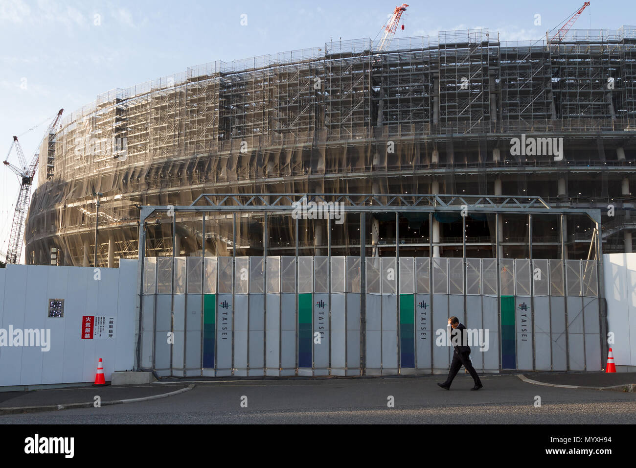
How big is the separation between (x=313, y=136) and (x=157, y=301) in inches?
1254

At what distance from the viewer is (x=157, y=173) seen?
54.8m

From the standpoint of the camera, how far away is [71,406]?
45.4 ft

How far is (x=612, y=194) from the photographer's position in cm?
5019

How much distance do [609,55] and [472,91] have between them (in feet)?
42.7

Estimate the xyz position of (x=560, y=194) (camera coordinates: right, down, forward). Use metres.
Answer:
(19.10, -3.14, 46.91)

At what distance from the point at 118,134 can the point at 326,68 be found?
961 inches

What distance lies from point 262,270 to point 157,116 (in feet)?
141

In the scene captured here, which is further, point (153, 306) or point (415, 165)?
point (415, 165)

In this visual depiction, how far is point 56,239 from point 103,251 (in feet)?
17.6

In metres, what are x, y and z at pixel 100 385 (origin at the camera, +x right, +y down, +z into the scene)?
(-6.74, 4.68, 18.41)

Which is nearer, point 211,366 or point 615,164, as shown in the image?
point 211,366

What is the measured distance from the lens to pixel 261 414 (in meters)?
11.6

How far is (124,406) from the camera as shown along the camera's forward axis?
1366 cm

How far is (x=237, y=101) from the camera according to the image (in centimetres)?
5781

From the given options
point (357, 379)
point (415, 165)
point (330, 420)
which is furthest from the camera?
point (415, 165)

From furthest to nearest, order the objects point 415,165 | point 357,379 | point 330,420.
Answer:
point 415,165 > point 357,379 > point 330,420

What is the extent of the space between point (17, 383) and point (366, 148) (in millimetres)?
36065

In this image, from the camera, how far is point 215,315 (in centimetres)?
2103

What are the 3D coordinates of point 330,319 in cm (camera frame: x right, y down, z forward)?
(46, 306, 2119)

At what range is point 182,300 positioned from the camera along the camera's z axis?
68.9 feet

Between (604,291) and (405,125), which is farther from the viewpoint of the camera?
(405,125)

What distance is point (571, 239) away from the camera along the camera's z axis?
48.1 m
